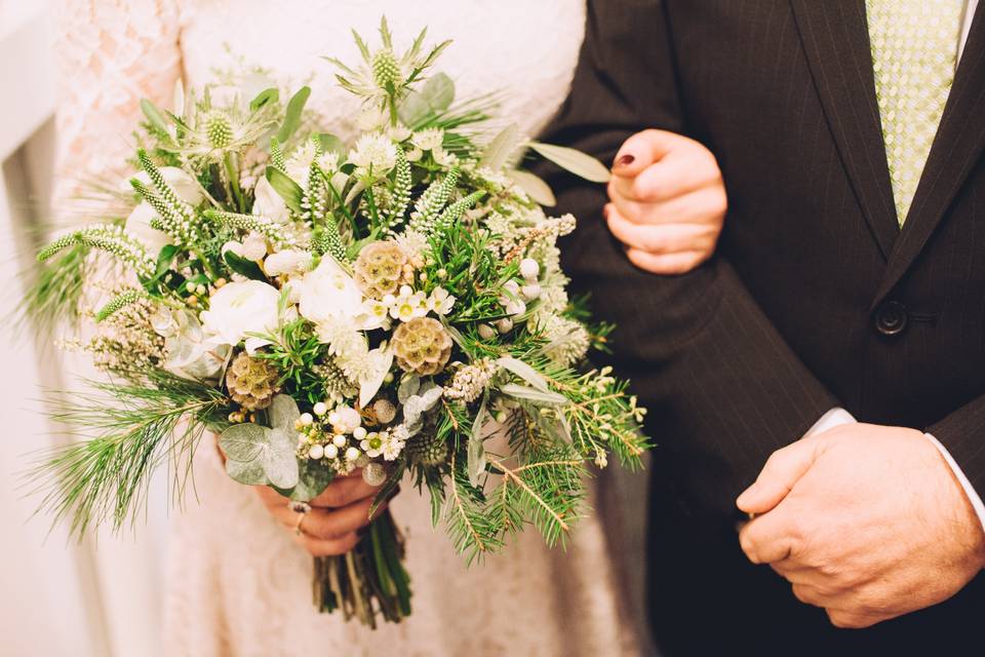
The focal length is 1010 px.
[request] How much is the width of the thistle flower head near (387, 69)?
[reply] roughly 2.4 inches
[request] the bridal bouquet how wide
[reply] roughly 12.5 inches
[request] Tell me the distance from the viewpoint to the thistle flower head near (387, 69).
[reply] roughly 20.3 inches
